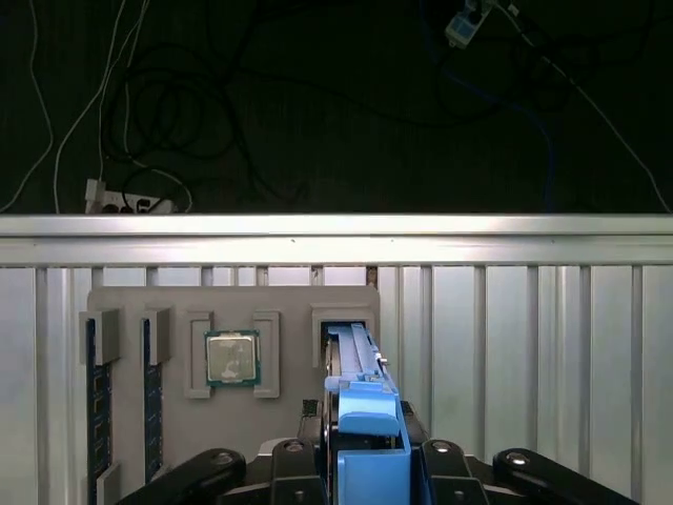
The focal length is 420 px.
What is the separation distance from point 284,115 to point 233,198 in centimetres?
26.6

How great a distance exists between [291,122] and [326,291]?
93.4 cm

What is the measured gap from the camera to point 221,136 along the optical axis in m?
1.137

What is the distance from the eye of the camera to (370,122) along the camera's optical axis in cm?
114.1

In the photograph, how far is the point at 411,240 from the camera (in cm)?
30.7

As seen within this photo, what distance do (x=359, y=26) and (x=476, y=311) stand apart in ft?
3.492

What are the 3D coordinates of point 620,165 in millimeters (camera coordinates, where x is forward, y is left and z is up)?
(1164, -805, 261)

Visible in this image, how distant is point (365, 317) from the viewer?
0.275 metres

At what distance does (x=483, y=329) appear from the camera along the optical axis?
0.308 metres

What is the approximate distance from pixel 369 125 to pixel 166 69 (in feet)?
1.900

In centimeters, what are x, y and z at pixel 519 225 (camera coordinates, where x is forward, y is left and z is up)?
(30.6, -13.6, 2.4)

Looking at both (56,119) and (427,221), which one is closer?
(427,221)

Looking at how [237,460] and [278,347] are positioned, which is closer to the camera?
[237,460]

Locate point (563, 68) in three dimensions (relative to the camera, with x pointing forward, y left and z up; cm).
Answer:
(115.1, -63.4, 52.9)

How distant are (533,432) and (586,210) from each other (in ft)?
3.450

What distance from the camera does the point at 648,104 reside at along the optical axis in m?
1.164

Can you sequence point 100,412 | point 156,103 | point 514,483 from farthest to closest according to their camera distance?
point 156,103 → point 100,412 → point 514,483

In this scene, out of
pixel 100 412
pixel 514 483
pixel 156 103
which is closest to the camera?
pixel 514 483

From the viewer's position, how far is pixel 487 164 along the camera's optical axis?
1152mm

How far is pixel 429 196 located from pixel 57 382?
1.000 m

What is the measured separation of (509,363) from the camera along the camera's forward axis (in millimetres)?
309

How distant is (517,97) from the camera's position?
1.150 meters

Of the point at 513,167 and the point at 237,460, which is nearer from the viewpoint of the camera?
the point at 237,460
